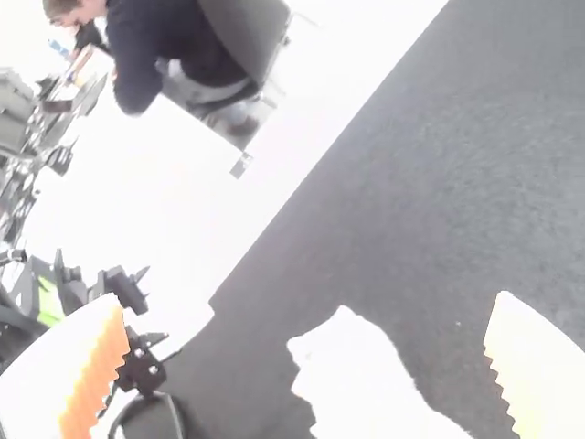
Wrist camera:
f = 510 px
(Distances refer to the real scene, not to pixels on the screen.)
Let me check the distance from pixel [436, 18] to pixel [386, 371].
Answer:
Approximately 19.7 inches.
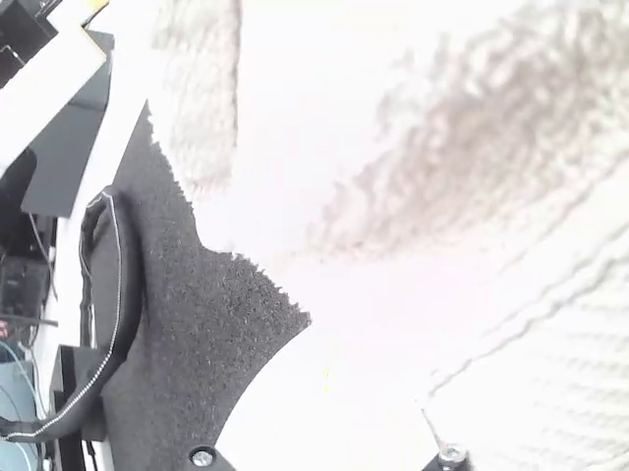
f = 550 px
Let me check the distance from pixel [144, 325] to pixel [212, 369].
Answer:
Approximately 3.9 inches.
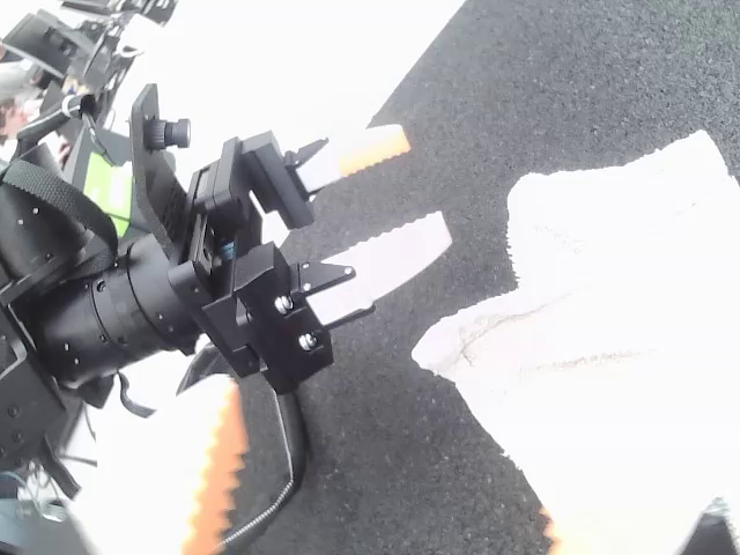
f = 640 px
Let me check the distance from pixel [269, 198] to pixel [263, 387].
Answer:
Approximately 7.3 inches.
